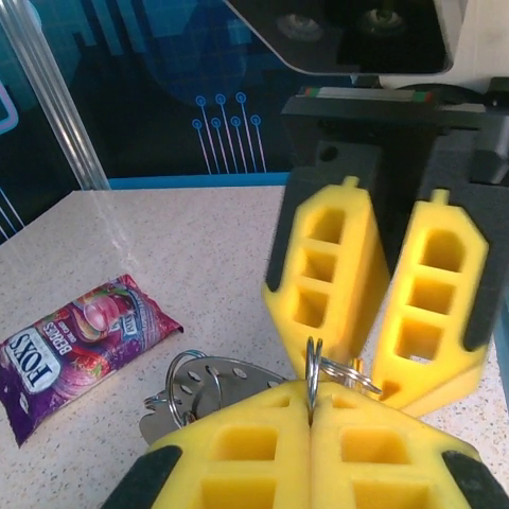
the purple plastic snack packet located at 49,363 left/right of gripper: left
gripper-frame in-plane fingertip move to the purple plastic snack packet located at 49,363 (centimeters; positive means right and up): (-24, -19)
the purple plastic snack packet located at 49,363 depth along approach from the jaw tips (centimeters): 22
